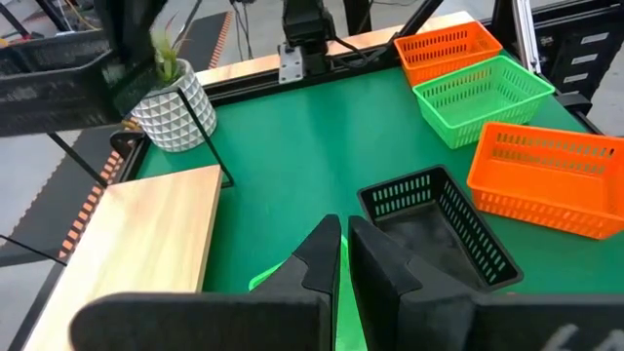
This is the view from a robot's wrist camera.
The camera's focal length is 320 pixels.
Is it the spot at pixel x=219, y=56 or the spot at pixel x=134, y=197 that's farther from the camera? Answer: The spot at pixel x=219, y=56
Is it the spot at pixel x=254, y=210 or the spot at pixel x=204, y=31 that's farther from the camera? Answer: The spot at pixel x=204, y=31
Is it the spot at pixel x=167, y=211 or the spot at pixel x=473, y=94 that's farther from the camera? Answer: The spot at pixel x=473, y=94
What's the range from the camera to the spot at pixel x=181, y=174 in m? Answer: Approximately 0.487 m
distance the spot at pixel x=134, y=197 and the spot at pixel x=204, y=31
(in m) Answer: Approximately 3.329 m
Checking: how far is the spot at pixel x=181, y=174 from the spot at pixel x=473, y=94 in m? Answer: Approximately 0.488 m
